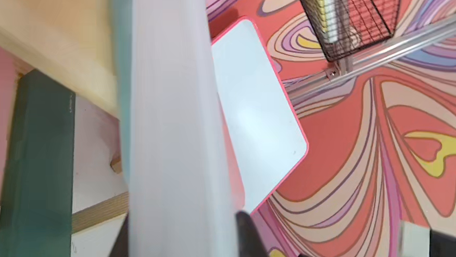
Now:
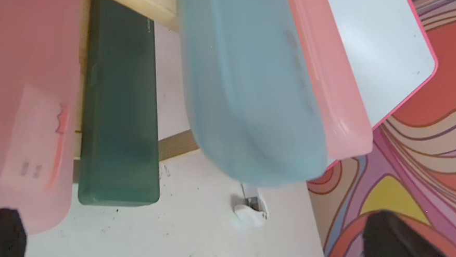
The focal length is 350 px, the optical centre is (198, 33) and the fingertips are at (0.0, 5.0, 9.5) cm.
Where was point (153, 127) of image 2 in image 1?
[68, 201]
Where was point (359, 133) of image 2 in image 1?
[240, 204]
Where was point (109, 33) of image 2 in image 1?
[35, 113]
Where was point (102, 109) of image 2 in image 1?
[24, 182]
